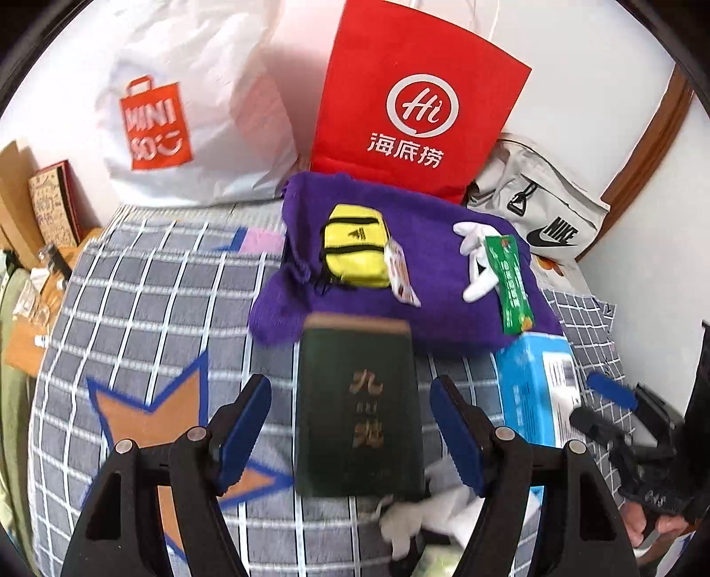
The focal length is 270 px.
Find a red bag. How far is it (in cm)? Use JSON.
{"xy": [420, 96], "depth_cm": 23.0}
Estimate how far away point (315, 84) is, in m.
0.278
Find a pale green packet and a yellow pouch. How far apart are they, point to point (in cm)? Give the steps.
Pale green packet: pixel (501, 249), depth ≈ 30.0 cm
Yellow pouch: pixel (356, 235), depth ≈ 27.1 cm
Offset across the image ≈ 18.4 cm
Depth offset = 30.0 − 27.1 = 2.9 cm
Straight-line distance = √(offset across the image² + depth offset²) = √(18.4² + 2.9²) = 18.6 cm
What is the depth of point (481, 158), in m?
0.297
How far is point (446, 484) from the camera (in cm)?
19.3
